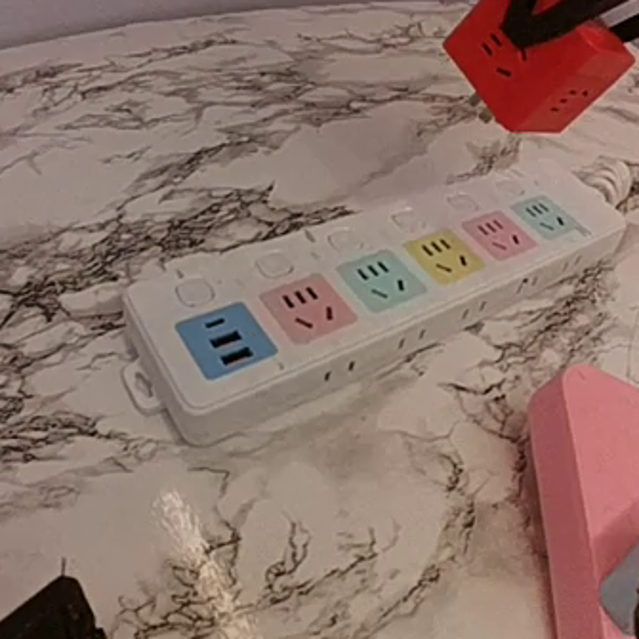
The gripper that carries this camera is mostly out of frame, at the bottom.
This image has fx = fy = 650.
Relative to my fingers, the white power strip at <247, 332> is on my left.
The pink triangular socket block is positioned to the gripper's right.
The white power strip at <247, 332> is at a depth of eleven inches.
The forward offset of the pink triangular socket block from the gripper's fingertips along the gripper's axis is five inches.
